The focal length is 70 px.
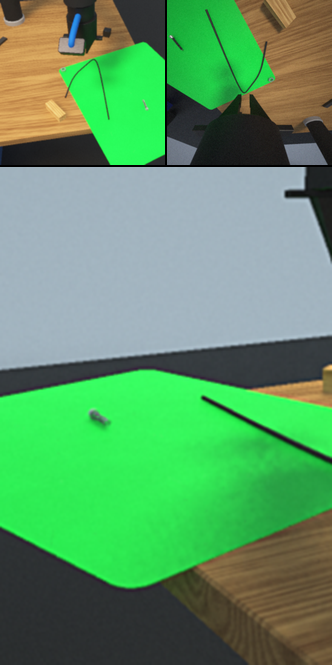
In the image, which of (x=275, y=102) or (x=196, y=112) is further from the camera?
(x=196, y=112)

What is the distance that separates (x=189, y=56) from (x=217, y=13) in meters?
0.15

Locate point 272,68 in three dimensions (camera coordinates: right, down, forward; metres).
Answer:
(0.074, -0.046, 0.240)

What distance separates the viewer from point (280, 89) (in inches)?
11.51

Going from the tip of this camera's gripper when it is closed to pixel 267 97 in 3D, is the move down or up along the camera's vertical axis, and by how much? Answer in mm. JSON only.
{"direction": "down", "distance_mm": 42}

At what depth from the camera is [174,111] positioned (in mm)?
1953

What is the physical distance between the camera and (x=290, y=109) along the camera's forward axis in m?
0.37

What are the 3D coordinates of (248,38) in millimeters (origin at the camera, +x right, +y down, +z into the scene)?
(-3, -116, 191)

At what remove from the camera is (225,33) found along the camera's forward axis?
186mm

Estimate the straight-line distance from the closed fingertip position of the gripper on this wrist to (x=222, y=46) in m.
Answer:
0.16

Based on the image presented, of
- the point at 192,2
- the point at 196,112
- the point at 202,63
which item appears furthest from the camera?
the point at 196,112

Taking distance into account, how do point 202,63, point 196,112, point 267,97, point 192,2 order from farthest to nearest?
point 196,112 → point 267,97 → point 202,63 → point 192,2

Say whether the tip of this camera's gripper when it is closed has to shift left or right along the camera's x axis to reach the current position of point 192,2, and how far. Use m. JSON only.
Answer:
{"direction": "left", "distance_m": 0.116}

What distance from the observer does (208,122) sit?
90.05 inches

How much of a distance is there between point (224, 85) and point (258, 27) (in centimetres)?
22.0

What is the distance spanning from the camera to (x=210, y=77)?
10.48 inches

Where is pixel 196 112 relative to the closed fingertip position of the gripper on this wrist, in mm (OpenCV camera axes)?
(-1402, 769, 1821)

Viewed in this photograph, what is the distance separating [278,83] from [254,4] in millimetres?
229

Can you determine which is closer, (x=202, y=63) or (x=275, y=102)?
(x=202, y=63)

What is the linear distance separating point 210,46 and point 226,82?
127 mm

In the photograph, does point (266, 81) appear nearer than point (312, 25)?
No

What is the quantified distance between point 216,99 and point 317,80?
0.42 metres

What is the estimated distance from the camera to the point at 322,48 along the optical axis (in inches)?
7.94

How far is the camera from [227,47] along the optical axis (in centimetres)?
20.5

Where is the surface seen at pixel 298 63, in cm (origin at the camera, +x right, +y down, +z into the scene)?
(15.3, -6.0, 22.7)

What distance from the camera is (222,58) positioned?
0.739 ft

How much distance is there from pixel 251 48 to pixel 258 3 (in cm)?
8.9
